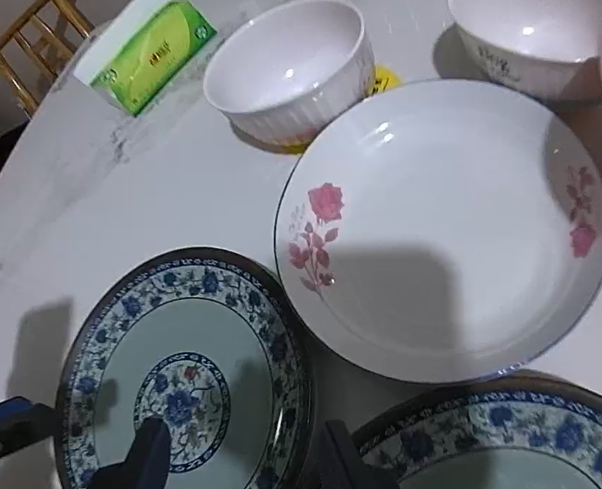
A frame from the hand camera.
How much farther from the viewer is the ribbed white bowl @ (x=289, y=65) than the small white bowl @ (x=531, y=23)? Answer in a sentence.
In this image, the ribbed white bowl @ (x=289, y=65) is behind the small white bowl @ (x=531, y=23) by roughly 63 mm.
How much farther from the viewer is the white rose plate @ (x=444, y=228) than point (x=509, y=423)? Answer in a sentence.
In this image, the white rose plate @ (x=444, y=228) is behind point (x=509, y=423) by roughly 72 mm.
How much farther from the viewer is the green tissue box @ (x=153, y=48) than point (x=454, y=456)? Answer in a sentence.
In this image, the green tissue box @ (x=153, y=48) is behind point (x=454, y=456) by roughly 242 mm.
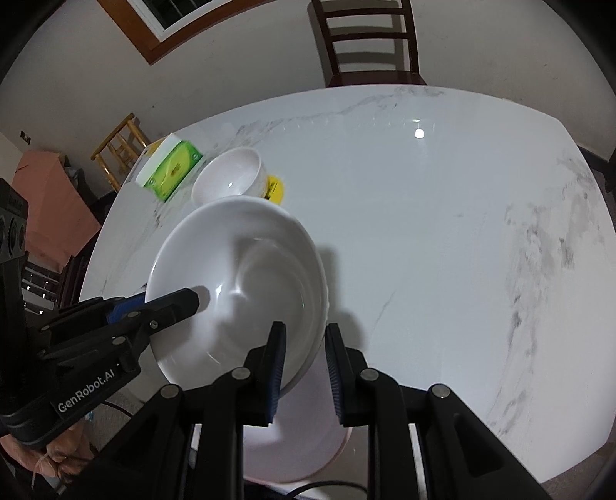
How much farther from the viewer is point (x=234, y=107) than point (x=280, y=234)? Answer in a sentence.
In this image, point (x=234, y=107) is behind point (x=280, y=234) by roughly 856 mm.
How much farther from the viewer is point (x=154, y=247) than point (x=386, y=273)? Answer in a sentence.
In this image, point (x=154, y=247) is behind point (x=386, y=273) by roughly 143 mm.
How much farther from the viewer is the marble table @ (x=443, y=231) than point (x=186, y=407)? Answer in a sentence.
In this image, the marble table @ (x=443, y=231) is behind point (x=186, y=407) by roughly 179 mm.
